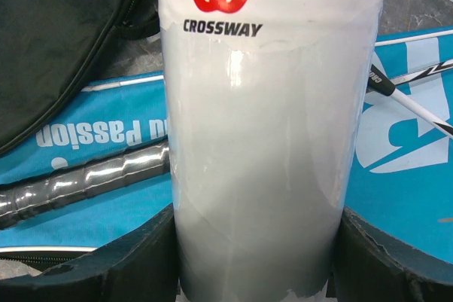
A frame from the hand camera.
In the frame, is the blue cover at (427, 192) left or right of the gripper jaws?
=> right
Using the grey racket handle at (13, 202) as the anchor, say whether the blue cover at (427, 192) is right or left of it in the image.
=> right
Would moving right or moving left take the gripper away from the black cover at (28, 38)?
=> right
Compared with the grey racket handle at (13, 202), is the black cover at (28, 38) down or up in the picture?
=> up
